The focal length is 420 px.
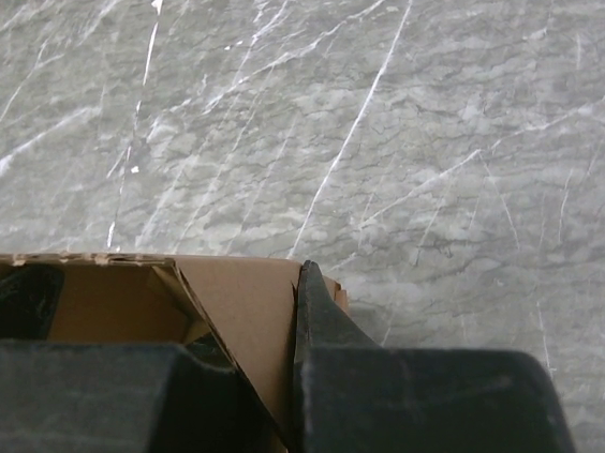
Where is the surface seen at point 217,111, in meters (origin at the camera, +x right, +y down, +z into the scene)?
(-0.064, -0.087, 0.320)

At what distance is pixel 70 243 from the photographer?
31.1cm

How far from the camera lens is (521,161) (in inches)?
10.36

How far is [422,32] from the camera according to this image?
305mm

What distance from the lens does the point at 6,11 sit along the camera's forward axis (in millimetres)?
402

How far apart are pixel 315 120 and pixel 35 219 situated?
22.5 centimetres

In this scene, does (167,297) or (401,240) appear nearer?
(167,297)

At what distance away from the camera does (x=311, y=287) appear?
0.117 m

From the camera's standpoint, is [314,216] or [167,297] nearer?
[167,297]

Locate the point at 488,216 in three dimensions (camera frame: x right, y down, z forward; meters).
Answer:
(0.115, -0.006, 0.257)

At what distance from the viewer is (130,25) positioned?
0.365 metres

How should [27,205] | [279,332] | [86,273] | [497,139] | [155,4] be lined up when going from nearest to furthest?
[279,332], [86,273], [497,139], [27,205], [155,4]

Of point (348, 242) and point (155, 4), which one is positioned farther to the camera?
point (155, 4)

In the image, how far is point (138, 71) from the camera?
0.347 meters

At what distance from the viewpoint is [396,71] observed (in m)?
0.300

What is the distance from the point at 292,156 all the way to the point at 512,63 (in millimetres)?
165

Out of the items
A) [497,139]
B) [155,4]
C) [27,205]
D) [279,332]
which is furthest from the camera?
[155,4]

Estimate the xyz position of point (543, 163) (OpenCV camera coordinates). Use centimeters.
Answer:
(15.2, -4.0, 26.0)

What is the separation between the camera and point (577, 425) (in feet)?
0.711

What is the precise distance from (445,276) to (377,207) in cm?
6.1

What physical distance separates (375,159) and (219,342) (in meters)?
0.226

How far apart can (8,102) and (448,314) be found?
0.395m

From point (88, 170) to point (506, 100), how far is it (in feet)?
1.015
